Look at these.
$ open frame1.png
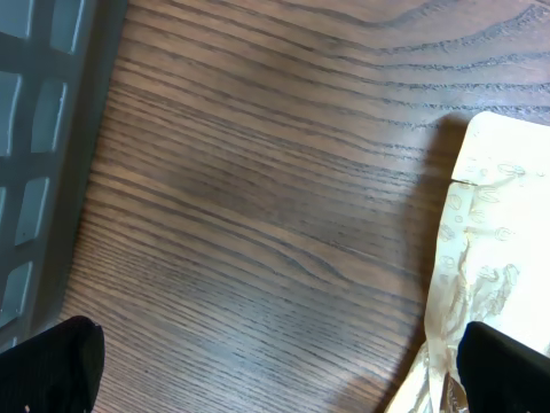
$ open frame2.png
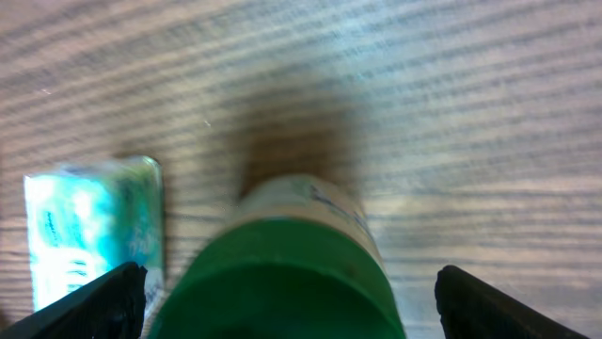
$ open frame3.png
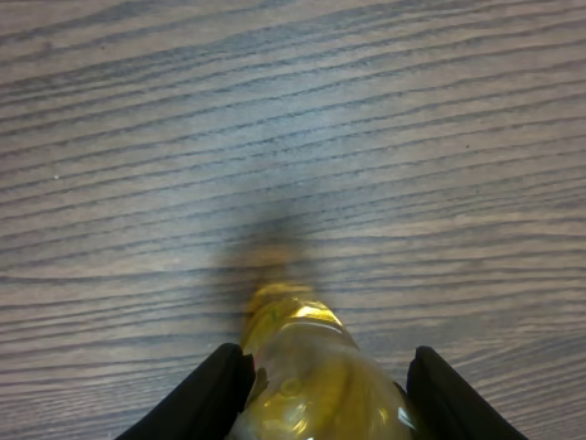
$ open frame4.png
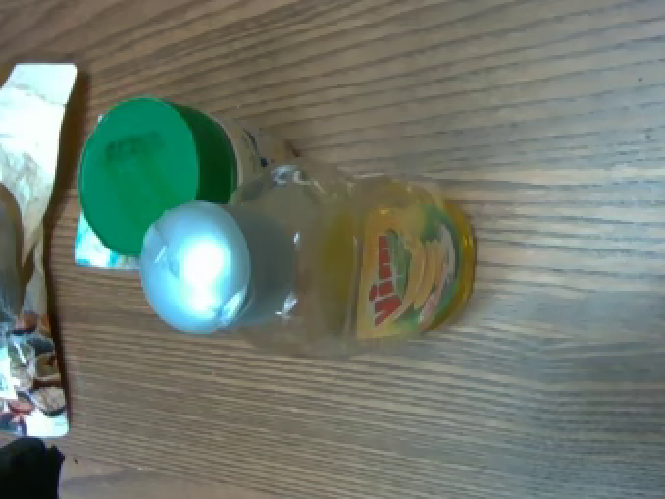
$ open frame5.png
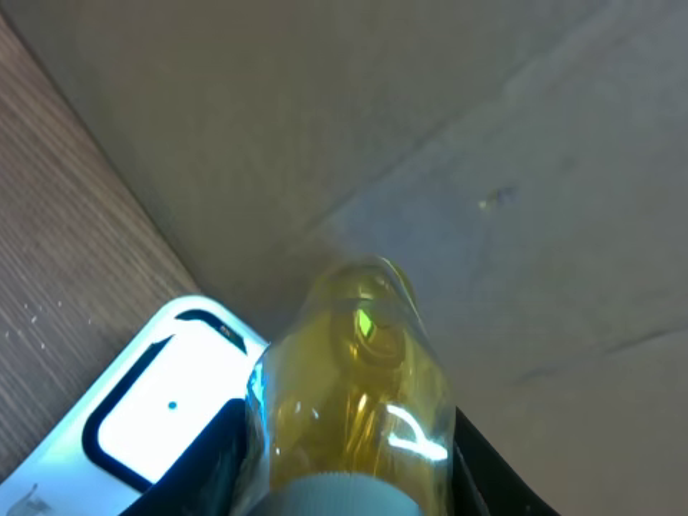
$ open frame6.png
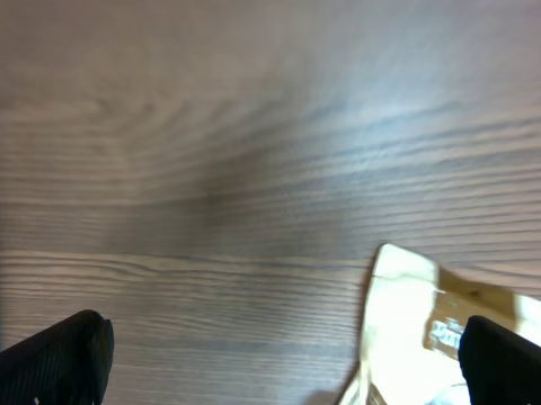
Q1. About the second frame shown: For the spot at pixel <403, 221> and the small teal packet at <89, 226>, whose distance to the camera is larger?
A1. the spot at pixel <403, 221>

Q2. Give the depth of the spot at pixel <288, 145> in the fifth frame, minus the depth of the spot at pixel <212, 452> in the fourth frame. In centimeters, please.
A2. -6.1cm

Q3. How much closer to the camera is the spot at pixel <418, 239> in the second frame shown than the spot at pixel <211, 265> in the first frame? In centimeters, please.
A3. 4.0cm

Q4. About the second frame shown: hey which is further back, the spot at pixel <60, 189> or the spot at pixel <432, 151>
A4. the spot at pixel <432, 151>

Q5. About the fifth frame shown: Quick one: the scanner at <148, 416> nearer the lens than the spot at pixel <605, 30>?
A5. no

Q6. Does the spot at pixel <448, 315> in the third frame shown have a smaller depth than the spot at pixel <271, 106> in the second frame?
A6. no

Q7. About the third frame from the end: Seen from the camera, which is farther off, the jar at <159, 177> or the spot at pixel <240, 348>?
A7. the spot at pixel <240, 348>

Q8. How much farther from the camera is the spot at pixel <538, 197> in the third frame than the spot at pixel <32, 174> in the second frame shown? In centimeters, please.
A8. 5.6cm

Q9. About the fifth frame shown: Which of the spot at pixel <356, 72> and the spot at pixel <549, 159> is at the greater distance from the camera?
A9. the spot at pixel <356, 72>

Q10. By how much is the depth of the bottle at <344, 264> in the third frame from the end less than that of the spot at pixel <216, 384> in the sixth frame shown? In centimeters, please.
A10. 12.8cm

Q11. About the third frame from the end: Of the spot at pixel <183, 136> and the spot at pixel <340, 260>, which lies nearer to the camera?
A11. the spot at pixel <340, 260>

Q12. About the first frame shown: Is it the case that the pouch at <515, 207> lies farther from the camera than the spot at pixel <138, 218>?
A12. no

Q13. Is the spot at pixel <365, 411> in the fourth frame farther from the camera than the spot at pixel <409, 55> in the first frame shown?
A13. yes

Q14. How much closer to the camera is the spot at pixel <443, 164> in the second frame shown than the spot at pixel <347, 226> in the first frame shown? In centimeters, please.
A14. 3.3cm

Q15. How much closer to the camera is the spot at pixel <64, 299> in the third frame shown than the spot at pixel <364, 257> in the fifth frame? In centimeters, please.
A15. 8.8cm

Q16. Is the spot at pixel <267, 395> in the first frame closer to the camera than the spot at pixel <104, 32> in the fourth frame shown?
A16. yes

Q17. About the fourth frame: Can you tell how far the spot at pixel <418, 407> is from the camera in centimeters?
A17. 29.1cm

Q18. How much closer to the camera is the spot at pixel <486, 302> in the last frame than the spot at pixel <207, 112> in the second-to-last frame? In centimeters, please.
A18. 4.8cm

